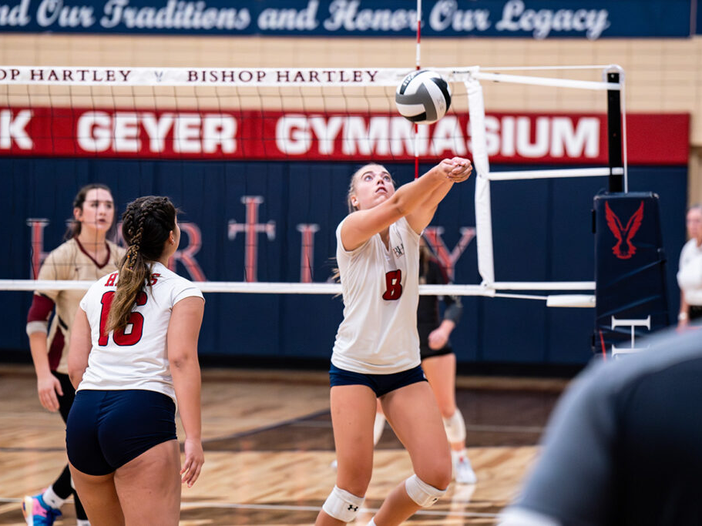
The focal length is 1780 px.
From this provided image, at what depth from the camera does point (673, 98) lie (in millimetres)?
20780

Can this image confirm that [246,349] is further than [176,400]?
Yes

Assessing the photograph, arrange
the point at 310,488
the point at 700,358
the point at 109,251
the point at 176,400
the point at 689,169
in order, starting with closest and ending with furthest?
the point at 700,358 → the point at 176,400 → the point at 109,251 → the point at 310,488 → the point at 689,169

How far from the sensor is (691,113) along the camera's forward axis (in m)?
20.7

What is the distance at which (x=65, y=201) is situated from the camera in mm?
21547

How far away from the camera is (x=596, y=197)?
30.0 feet

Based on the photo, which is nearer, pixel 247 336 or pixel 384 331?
pixel 384 331

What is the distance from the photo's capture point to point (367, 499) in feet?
37.3

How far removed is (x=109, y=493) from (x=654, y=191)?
50.1 feet

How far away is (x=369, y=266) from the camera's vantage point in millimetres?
7863

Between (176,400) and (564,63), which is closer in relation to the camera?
(176,400)

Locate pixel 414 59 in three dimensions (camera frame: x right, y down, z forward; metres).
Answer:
(0.76, -2.43, 21.23)

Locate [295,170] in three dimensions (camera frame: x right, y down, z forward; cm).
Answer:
(-67, -111, 2130)

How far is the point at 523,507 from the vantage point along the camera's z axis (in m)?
2.35

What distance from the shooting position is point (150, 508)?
5.91 meters

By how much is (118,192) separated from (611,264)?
42.5 ft

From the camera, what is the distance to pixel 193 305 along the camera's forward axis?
20.5ft

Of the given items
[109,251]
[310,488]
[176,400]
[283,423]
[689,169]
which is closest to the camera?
[176,400]

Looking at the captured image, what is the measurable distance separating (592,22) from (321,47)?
3284 mm

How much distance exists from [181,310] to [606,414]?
391 centimetres

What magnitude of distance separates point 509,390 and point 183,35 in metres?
5.88

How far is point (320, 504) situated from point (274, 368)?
11.5m

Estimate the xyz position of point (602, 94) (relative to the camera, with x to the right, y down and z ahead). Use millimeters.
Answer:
(3004, -2012, 21158)
